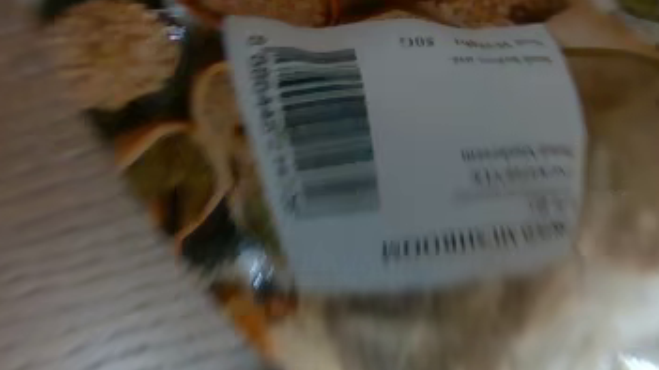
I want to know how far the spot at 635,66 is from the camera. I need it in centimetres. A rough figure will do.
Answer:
10 centimetres
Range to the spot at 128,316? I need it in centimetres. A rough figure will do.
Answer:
14 centimetres
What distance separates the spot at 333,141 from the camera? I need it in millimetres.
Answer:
81 millimetres
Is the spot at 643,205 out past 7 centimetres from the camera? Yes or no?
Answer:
Yes
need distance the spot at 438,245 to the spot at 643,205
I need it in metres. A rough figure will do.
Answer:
0.04 metres
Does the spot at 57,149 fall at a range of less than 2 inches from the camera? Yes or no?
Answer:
No
